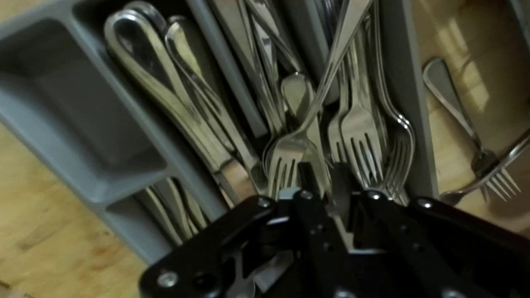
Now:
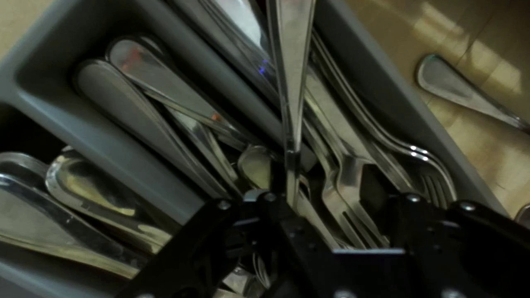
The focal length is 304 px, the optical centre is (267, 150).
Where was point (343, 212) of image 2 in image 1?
[337, 142]
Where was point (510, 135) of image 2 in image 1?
[462, 138]
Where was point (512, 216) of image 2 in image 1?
[437, 196]
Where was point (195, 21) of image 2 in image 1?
out of view
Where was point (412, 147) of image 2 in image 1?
[400, 116]
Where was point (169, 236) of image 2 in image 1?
[226, 110]
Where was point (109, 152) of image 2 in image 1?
[216, 34]
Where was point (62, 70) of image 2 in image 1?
out of view
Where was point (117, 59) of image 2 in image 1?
out of view
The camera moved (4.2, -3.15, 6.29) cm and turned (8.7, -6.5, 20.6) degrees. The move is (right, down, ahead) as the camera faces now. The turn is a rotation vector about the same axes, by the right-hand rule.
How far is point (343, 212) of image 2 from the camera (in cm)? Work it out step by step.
Match in image 1: (337, 142)
Lens distortion: small
With the camera's turn undone = (337, 142) rotated by (-8.7, 6.5, -20.6) degrees = (375, 157)
Parallax in y = 157 - 212 = -55 px
Pixels from centre = 157 - 150 = 7 px
Depth = (focal length * move down - pixels from centre * move ahead) / parallax = (304 * (-3.15) - 7 * 6.29) / (-55) = (-957.6 - 44.03) / (-55) = -1001.63 / (-55) = 18.2 cm
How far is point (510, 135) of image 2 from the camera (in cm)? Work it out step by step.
Match in image 1: (462, 138)
Lens distortion: small
With the camera's turn undone = (462, 138) rotated by (-8.7, 6.5, -20.6) degrees = (501, 105)
Parallax in y = 105 - 135 = -30 px
Pixels from centre = 105 - 150 = -45 px
Depth = (focal length * move down - pixels from centre * move ahead) / parallax = (304 * (-3.15) - (-45) * 6.29) / (-30) = (-957.6 - (-283.05)) / (-30) = -674.55 / (-30) = 22.5 cm
